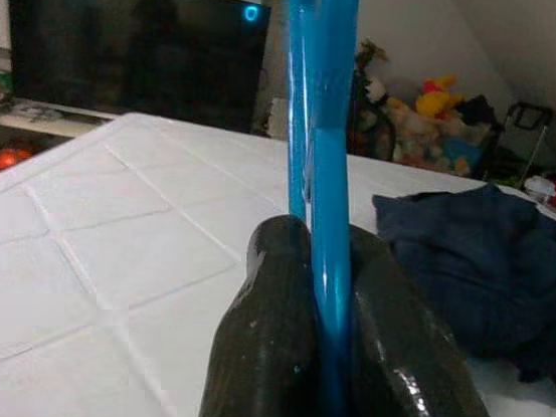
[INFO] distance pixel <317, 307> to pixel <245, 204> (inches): 14.5
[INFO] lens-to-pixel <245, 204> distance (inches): 17.0
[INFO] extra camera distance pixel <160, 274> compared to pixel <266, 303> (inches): 8.8
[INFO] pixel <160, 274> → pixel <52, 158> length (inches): 9.2
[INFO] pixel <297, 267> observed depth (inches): 2.8
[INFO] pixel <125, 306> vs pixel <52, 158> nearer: pixel <125, 306>
